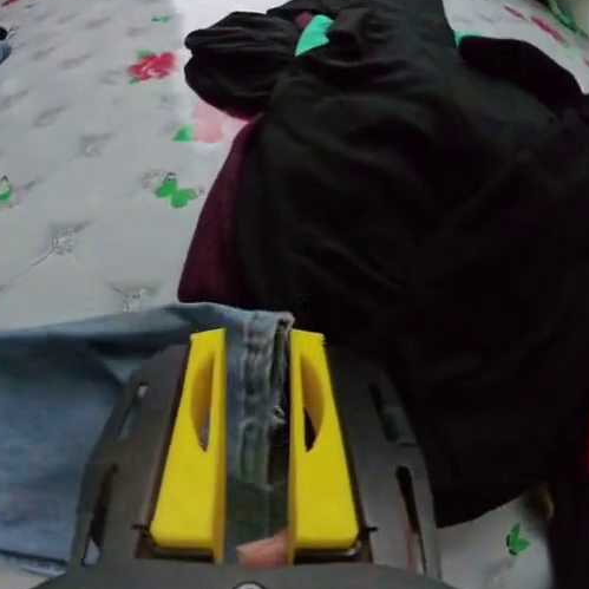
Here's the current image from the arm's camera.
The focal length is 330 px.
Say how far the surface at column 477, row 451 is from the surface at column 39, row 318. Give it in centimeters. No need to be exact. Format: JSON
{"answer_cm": 42}

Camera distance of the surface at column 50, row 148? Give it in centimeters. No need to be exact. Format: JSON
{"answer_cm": 36}

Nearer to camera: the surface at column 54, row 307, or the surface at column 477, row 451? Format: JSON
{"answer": "surface at column 477, row 451"}

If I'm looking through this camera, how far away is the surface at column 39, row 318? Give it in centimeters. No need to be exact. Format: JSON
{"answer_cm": 29}

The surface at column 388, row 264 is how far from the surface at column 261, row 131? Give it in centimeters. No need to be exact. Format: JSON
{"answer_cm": 18}

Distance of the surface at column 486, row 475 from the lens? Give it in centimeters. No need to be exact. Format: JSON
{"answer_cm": 20}

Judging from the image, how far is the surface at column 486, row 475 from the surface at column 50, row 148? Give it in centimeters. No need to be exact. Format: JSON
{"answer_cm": 60}

